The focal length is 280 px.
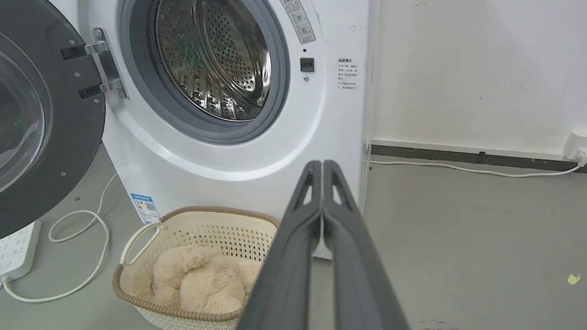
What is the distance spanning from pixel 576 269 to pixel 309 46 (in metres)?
0.798

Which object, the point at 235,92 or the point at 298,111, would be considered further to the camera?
the point at 235,92

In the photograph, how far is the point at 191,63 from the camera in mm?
674

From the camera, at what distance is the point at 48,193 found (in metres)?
0.547

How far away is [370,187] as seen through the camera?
0.917 metres

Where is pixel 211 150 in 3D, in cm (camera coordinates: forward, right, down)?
(60.9, -17.5, -3.2)

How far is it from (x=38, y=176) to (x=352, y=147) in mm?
571

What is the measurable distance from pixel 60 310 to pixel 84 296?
5.3 centimetres

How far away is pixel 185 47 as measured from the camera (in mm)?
650

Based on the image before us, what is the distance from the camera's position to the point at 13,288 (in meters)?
0.724

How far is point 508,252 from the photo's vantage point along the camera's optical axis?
653mm

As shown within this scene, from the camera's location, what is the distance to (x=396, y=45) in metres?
0.840

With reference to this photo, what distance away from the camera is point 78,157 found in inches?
22.21

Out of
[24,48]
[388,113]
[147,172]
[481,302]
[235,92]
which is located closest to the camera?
[24,48]

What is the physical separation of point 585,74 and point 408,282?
0.809 metres

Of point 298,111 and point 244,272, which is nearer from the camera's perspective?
point 298,111

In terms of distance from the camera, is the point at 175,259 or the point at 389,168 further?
the point at 389,168

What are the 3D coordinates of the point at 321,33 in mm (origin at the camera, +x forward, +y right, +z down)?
(403, 42, -198)

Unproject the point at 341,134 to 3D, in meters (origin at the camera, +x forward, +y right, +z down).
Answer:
(0.464, 0.081, -0.053)

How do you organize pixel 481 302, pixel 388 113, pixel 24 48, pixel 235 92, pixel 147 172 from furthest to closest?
pixel 388 113 > pixel 235 92 > pixel 147 172 > pixel 481 302 > pixel 24 48

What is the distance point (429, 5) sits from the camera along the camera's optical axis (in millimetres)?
751

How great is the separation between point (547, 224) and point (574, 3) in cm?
61.0

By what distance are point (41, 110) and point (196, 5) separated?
0.375m
